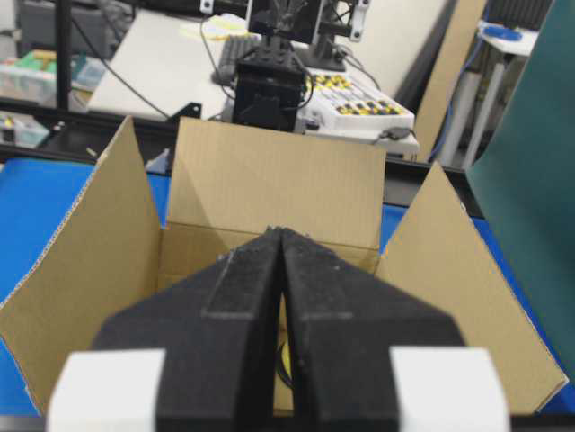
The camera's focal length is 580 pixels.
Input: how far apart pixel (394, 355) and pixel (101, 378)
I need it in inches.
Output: 1.6
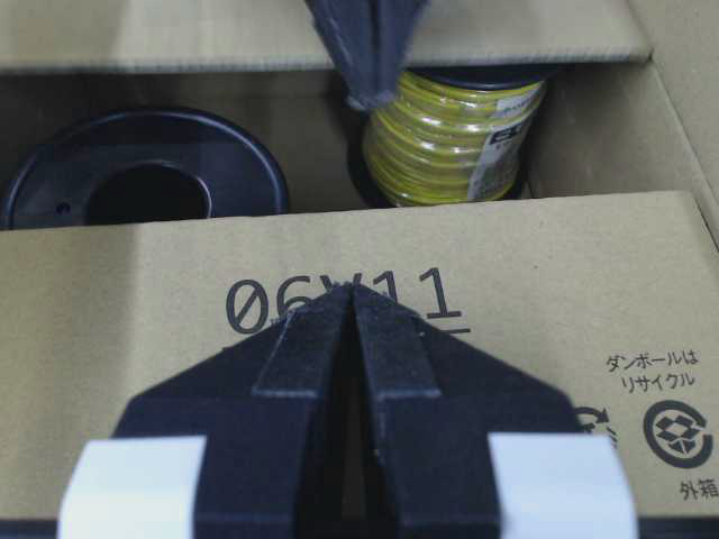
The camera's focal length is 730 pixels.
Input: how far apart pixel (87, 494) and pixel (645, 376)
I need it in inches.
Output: 5.0
